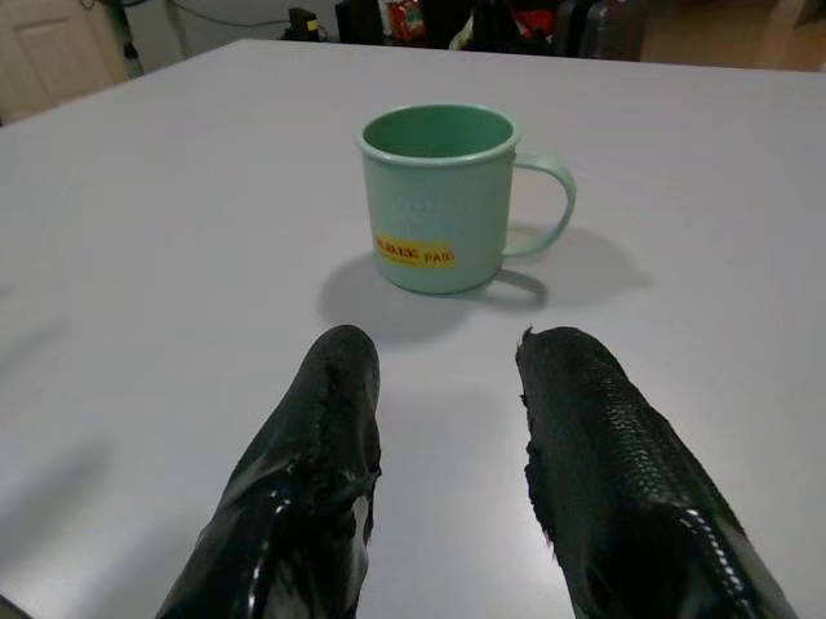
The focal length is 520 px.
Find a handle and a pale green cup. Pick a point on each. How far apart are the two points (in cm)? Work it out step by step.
Handle: at (560, 174), depth ≈ 25.7 cm
Pale green cup: at (440, 161), depth ≈ 22.4 cm
Difference in the image plane ≈ 6.1 cm
Depth difference = 25.7 − 22.4 = 3.3 cm
Distance = √(difference in the image plane² + depth difference²) = √(6.1² + 3.3²) = 6.9 cm
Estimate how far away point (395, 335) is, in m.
0.258
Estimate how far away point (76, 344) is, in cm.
27.0
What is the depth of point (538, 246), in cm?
28.9
